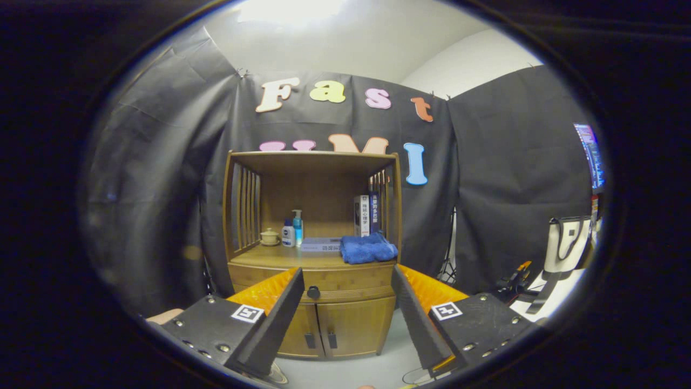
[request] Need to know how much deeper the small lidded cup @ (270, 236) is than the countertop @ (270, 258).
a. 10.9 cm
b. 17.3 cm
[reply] b.
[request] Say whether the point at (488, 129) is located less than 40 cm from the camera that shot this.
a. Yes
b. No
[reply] b.
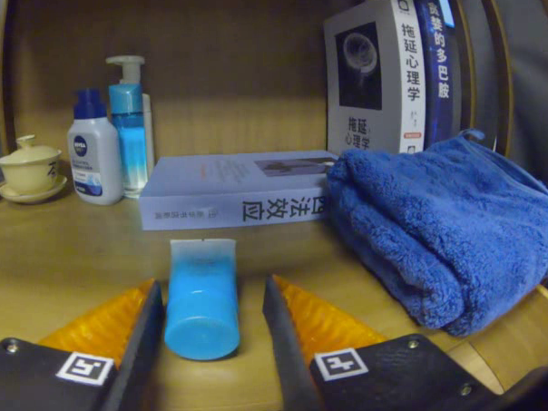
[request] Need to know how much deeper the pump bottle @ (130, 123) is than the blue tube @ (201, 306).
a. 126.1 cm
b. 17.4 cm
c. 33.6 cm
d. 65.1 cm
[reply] b.
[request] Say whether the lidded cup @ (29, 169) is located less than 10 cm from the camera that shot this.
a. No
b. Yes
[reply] a.
